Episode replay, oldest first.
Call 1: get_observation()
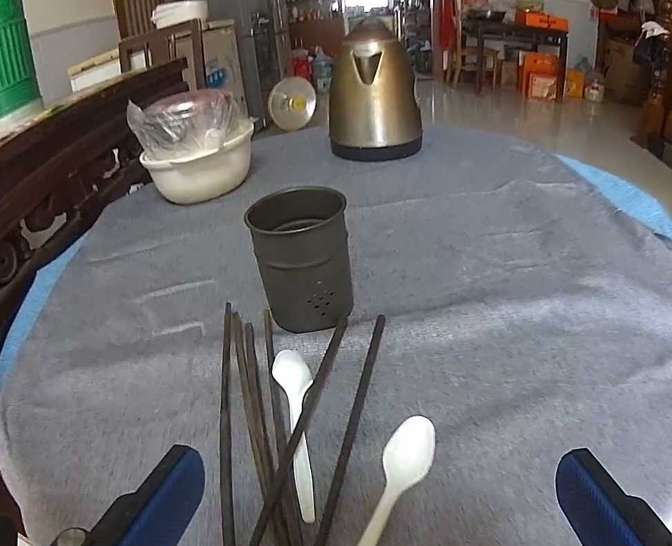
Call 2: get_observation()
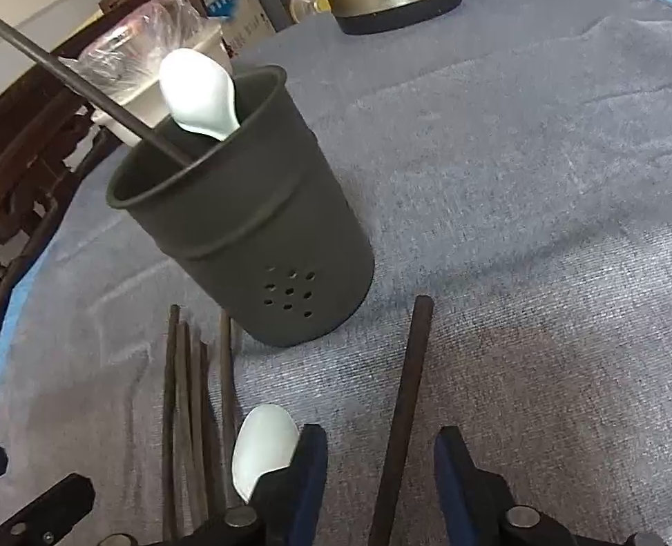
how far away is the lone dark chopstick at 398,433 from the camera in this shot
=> 14.3 cm
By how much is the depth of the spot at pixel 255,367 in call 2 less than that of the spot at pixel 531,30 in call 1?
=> 300.8 cm
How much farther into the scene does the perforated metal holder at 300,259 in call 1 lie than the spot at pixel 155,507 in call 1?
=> 23.6 cm
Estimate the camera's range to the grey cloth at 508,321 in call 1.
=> 34.1 cm
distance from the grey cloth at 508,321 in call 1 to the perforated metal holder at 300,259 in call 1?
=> 18.3 cm
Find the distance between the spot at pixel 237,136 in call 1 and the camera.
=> 59.0 cm
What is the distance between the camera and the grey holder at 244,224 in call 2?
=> 13.7 cm
